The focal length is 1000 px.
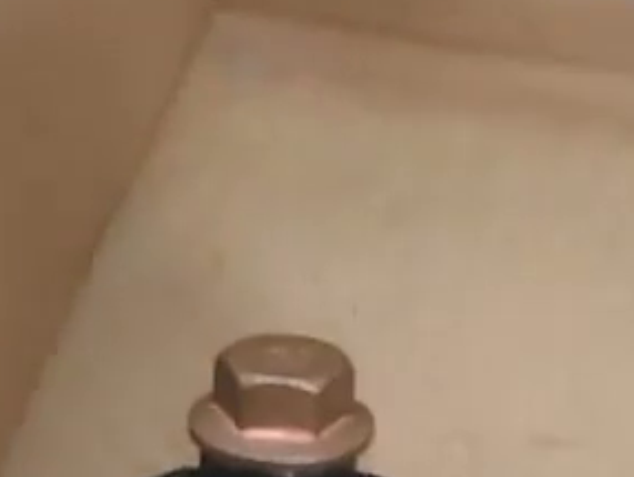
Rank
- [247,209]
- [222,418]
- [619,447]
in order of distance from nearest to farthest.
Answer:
[222,418] < [619,447] < [247,209]

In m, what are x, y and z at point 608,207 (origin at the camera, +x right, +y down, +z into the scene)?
(0.057, -0.006, 0.194)

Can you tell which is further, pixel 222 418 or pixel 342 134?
pixel 342 134

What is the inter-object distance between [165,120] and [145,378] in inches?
2.29

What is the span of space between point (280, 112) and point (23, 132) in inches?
2.27

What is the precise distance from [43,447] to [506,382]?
0.09m

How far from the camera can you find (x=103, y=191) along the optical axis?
20.6 cm

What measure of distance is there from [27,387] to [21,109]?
0.05m

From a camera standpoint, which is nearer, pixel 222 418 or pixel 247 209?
pixel 222 418

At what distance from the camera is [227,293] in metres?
0.20

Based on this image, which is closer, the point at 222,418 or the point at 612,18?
the point at 222,418

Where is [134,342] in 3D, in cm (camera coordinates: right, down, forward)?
(-3.6, 2.1, 19.9)

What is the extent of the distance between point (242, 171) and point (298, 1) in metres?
0.04

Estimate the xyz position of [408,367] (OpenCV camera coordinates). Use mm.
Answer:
(17, 24, 187)

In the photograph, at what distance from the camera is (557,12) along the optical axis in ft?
0.64

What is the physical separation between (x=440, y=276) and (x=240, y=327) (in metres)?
0.04

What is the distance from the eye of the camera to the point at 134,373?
0.642ft

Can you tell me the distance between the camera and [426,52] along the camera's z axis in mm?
217

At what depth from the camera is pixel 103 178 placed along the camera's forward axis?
0.672ft

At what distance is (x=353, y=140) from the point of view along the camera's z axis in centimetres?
21.1

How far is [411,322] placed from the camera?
0.626 feet

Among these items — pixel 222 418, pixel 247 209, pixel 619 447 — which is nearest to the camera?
pixel 222 418

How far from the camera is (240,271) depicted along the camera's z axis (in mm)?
202
